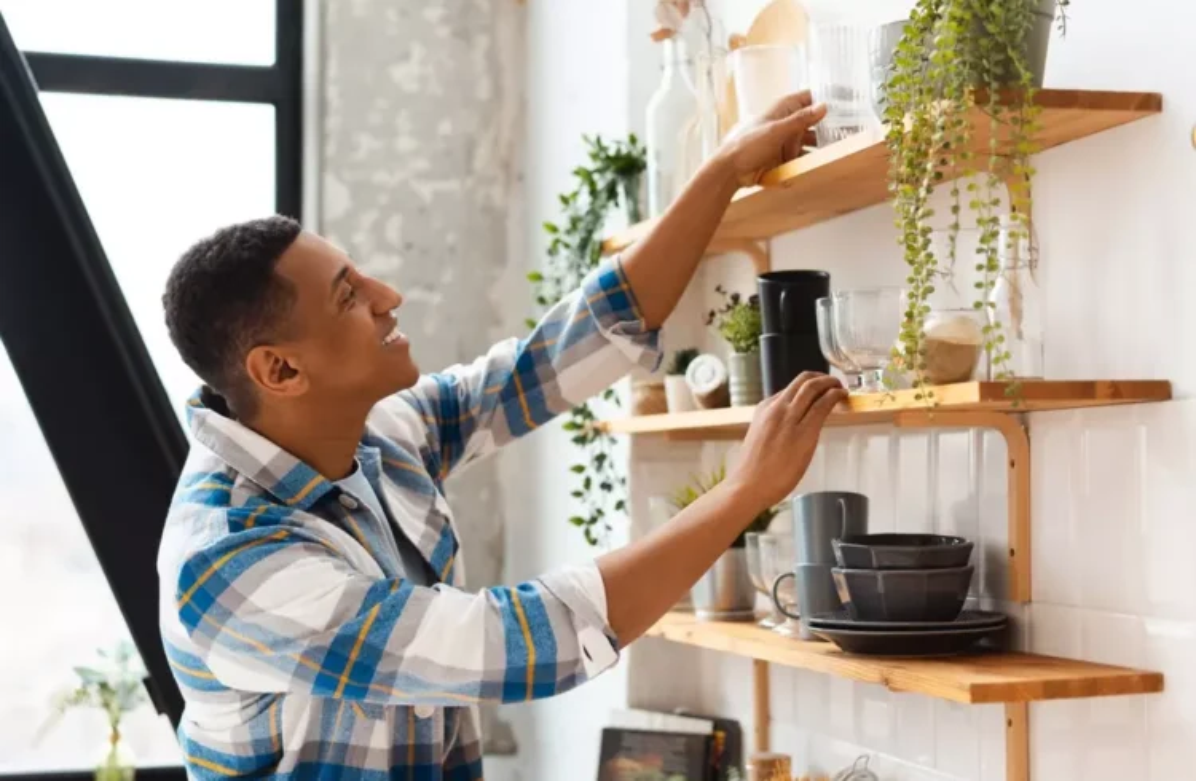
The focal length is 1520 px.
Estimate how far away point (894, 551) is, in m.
1.651
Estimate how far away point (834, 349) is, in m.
1.664
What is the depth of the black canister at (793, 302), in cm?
184.0
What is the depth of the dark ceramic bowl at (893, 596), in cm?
163.8
